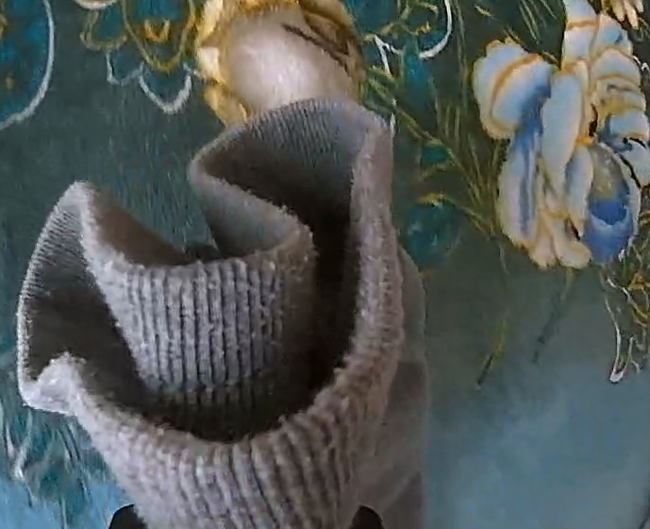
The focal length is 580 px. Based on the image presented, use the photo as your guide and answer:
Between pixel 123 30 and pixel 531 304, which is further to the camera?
pixel 531 304

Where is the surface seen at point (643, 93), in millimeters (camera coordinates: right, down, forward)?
(258, -136, 399)

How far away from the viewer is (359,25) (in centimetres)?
27.1

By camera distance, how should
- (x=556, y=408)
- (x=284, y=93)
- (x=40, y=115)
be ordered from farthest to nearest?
(x=556, y=408)
(x=284, y=93)
(x=40, y=115)

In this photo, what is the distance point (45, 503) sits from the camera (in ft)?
0.706

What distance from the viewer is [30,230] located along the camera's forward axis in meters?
0.205

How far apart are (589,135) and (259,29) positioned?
245 millimetres

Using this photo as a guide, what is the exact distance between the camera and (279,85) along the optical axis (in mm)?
253

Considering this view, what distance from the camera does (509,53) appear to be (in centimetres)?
32.3

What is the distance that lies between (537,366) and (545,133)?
0.148m

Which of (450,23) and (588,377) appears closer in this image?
(450,23)

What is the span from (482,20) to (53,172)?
24.8 cm

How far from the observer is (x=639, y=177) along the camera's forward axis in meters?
0.405

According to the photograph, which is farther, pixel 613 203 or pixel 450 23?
pixel 613 203

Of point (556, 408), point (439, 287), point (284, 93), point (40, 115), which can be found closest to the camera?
point (40, 115)

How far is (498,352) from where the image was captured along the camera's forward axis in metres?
0.342

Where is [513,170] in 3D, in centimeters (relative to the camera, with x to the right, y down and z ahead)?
(11.4, -5.6, 33.3)

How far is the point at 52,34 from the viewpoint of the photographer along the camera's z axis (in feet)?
0.657

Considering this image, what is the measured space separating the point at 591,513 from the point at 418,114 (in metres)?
0.367

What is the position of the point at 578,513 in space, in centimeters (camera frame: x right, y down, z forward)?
(21.9, 20.0, 42.1)

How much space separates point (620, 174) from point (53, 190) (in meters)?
0.376

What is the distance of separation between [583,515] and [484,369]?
0.212 m

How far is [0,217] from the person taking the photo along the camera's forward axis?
0.648 ft
